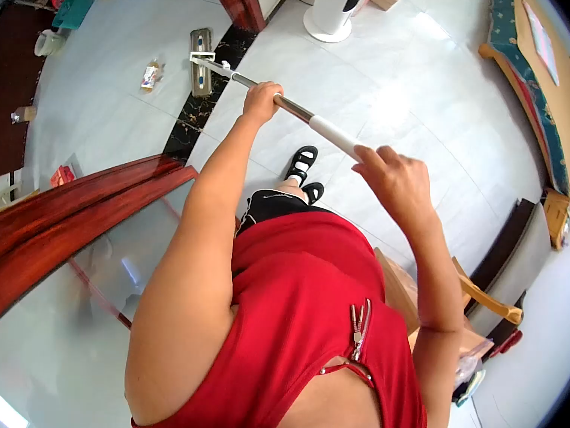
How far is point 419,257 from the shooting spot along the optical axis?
0.904 feet

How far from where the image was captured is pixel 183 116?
1.183m

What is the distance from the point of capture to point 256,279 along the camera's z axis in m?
0.263

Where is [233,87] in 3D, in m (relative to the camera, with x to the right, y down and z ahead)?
(-0.272, -0.705, 1.122)

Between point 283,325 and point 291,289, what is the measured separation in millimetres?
48

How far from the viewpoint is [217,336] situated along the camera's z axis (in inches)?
6.38

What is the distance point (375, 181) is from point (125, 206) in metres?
0.774

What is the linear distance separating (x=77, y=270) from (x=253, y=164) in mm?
1043

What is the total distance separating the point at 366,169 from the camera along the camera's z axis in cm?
29.0

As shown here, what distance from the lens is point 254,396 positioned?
134mm

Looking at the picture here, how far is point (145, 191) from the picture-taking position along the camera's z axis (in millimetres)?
823

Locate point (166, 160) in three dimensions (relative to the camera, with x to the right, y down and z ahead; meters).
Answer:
(-0.710, -0.321, 1.234)

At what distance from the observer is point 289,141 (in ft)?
4.213

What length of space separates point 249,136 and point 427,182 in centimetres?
32.0

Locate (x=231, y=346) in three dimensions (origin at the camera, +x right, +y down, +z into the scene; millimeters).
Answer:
(-40, 107, 159)

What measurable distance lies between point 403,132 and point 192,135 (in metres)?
1.264

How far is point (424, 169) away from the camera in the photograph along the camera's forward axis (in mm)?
255
